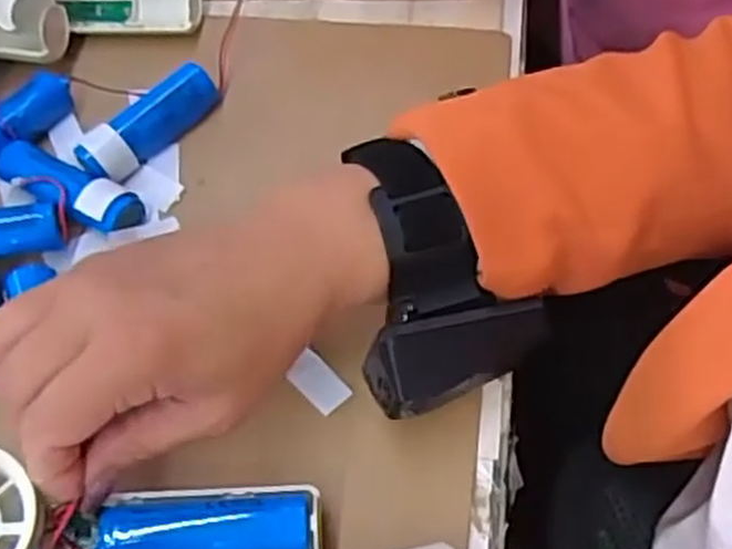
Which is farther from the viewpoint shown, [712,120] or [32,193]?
[32,193]

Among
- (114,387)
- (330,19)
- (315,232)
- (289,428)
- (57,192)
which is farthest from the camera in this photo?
(330,19)

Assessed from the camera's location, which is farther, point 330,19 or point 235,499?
point 330,19

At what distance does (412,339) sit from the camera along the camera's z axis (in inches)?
12.33

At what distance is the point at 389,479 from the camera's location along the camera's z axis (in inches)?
13.24

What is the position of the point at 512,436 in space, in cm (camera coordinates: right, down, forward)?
(5.9, 6.5, 34.8)

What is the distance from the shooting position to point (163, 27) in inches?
17.98

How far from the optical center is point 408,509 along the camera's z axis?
0.330 m

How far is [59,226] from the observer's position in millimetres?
392

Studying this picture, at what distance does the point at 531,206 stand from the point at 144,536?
182mm

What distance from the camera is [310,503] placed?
0.317 m

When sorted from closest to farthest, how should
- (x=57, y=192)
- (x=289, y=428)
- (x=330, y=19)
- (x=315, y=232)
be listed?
(x=315, y=232), (x=289, y=428), (x=57, y=192), (x=330, y=19)

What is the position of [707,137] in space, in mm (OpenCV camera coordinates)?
(129, -52, 328)

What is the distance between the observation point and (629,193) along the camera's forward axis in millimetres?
327

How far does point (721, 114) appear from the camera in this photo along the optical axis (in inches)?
13.01

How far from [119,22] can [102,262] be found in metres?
0.210

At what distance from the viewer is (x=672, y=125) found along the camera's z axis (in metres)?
0.326

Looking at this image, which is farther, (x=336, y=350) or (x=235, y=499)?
(x=336, y=350)

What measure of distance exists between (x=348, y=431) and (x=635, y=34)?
32.2 centimetres

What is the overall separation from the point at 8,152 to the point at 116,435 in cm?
17.0

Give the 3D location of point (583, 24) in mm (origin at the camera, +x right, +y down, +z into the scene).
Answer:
(142, -163, 570)

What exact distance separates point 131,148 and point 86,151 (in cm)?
2.0

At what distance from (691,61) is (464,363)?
0.500 feet
